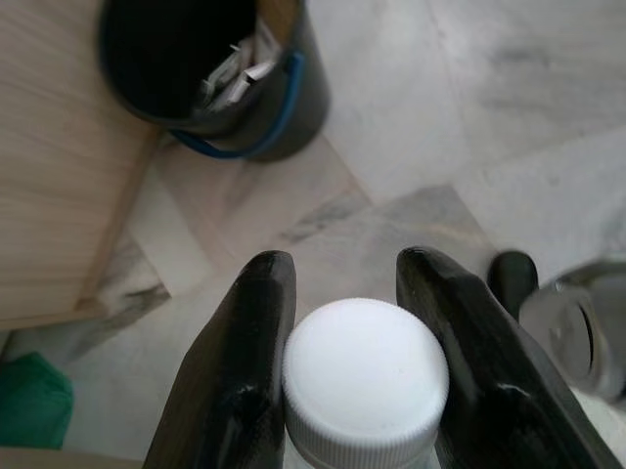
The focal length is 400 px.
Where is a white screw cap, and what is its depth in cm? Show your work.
Location: (364, 375)
Opposite edges: (284, 383), (448, 383)
Apparent size = 448 - 284 = 164 px
Real size ~ 2.6 cm
Depth = focal length * real size / apparent size = 400 * 2.6 / 164 = 6.3 cm
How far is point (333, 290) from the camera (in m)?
0.68
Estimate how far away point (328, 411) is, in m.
0.06
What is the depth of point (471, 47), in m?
0.66
